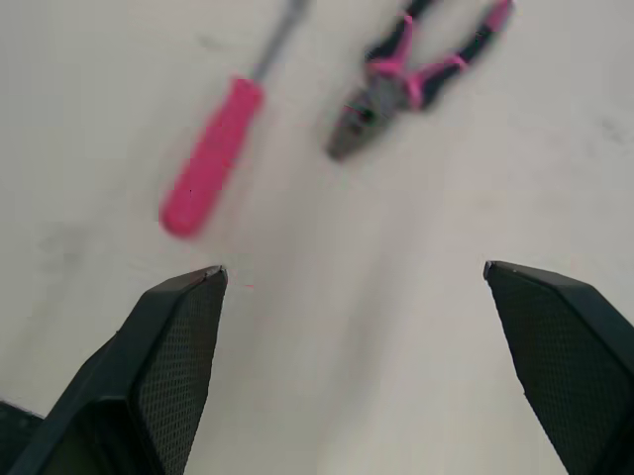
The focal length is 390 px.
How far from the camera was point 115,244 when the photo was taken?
0.618 feet

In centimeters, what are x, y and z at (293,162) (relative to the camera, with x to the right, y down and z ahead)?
(-1.4, -4.1, 21.0)

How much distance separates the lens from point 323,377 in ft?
0.61

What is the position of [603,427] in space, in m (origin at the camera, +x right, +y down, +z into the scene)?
(0.045, 0.030, 0.060)

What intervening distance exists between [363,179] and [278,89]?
0.229ft

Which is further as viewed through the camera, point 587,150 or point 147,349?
point 587,150

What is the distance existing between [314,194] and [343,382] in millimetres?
97

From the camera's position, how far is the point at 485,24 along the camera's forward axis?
0.23 metres

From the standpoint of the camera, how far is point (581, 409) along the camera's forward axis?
65 mm

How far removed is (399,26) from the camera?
21.9cm

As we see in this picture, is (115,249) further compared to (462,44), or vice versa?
(462,44)

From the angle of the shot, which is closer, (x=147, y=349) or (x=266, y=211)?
(x=147, y=349)

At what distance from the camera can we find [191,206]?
184 millimetres

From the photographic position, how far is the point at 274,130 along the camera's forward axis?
0.21m

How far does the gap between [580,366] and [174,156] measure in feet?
0.63

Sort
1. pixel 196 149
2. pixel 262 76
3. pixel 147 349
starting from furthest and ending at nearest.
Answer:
pixel 262 76
pixel 196 149
pixel 147 349

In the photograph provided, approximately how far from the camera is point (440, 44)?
0.783 feet

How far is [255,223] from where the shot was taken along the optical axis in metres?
0.20

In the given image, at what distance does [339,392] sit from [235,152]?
13.0 centimetres

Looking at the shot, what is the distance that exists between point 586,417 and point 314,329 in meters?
0.14

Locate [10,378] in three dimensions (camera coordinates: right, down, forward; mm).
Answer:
(-138, 63, 171)

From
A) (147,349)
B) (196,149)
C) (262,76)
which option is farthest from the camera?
(262,76)

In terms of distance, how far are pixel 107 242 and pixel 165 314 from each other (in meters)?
0.14
